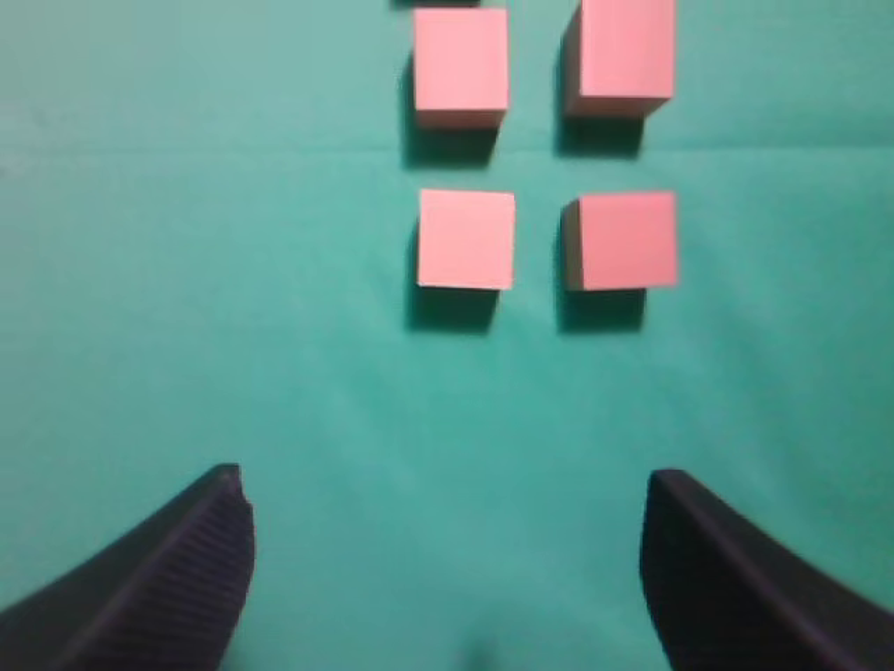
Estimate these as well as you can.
The physical width of the cubes at [464, 238] comes out to 1.2 in.
The cubes at [464, 238] has a depth from the camera of 8.6 in.
